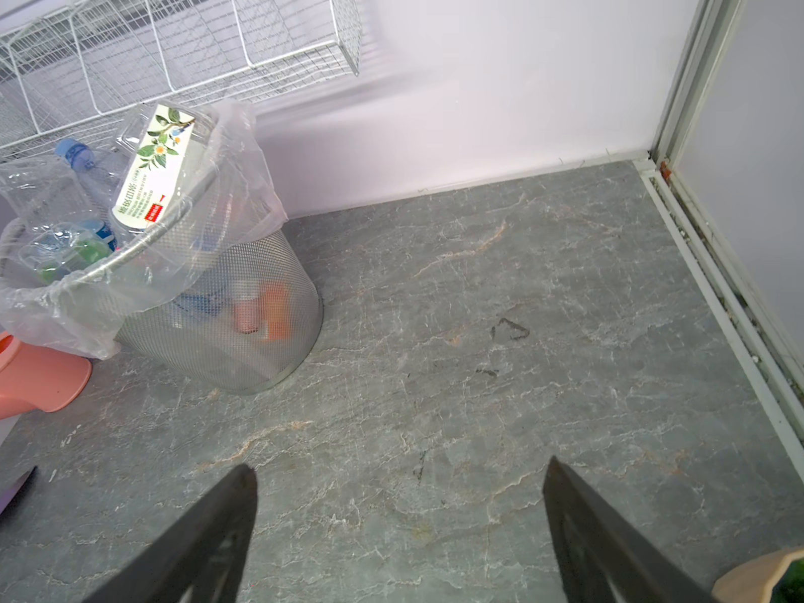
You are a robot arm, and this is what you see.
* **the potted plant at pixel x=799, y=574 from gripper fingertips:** 28.8 centimetres.
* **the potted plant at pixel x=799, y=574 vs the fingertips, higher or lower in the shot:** Lower.
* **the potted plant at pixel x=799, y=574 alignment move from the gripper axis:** 24.2 centimetres right, 14.8 centimetres down.
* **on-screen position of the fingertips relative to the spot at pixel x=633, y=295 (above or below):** Below.
